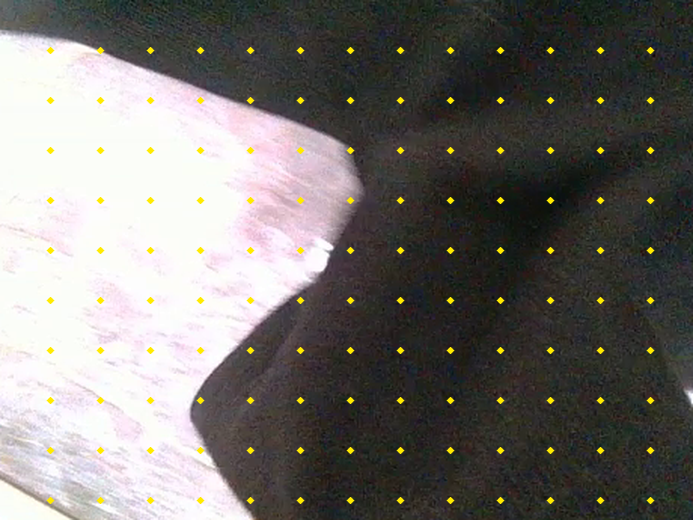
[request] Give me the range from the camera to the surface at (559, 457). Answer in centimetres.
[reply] 6.8 cm
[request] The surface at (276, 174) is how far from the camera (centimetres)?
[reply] 13.0 cm
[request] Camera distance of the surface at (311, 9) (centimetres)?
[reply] 11.4 cm
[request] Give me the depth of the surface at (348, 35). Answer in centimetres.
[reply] 11.4 cm
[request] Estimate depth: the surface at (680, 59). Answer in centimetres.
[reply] 10.0 cm
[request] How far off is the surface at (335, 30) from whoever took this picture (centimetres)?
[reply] 11.4 cm
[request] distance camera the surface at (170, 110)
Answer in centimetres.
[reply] 13.3 cm
